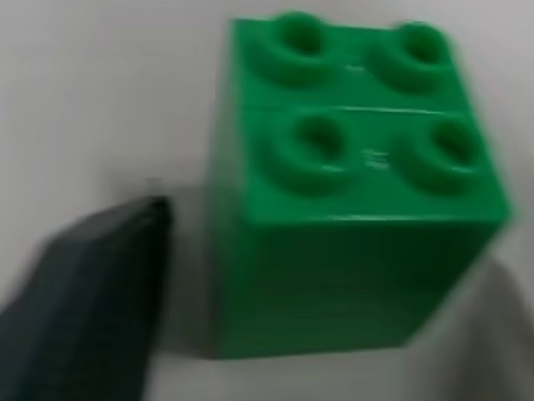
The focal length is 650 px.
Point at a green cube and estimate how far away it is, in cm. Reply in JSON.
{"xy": [359, 196], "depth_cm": 7.4}
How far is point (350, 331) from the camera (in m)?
0.090
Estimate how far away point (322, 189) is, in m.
0.073
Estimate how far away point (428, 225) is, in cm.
7.6
